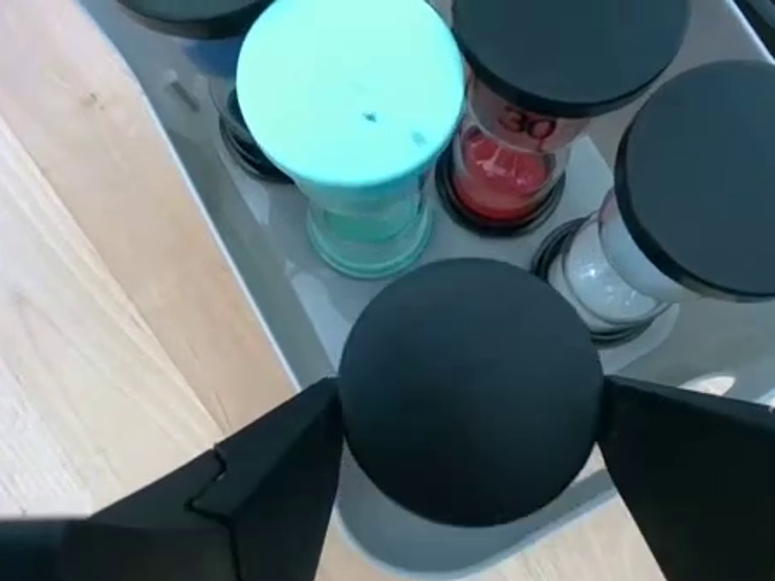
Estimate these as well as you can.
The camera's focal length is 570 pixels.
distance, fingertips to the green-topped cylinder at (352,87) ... 6.6cm
